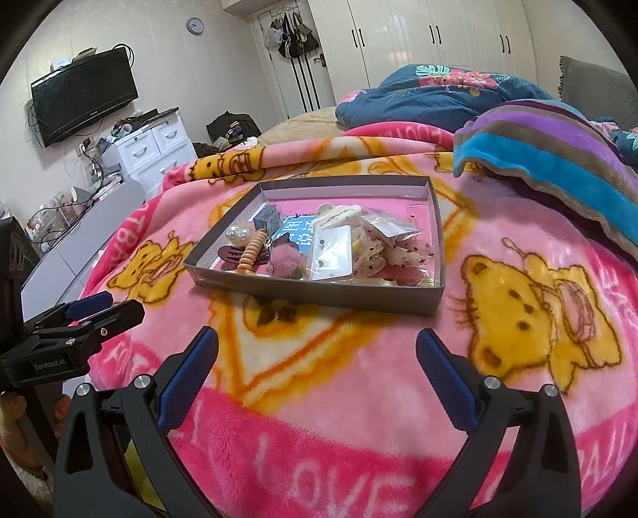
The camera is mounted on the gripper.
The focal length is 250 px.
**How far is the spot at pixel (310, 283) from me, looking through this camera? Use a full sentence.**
From the lens, the spot at pixel (310, 283) is about 0.220 m away.

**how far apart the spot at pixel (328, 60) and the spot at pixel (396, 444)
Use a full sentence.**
The 3D distance between the spot at pixel (328, 60) and the spot at pixel (396, 444) comes to 2.911 m.

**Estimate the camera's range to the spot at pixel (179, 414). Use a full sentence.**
The estimated depth of the spot at pixel (179, 414) from the camera is 0.065 m.

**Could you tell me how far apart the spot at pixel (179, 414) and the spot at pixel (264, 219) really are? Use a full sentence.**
Between the spot at pixel (179, 414) and the spot at pixel (264, 219), the distance is 0.298 m.

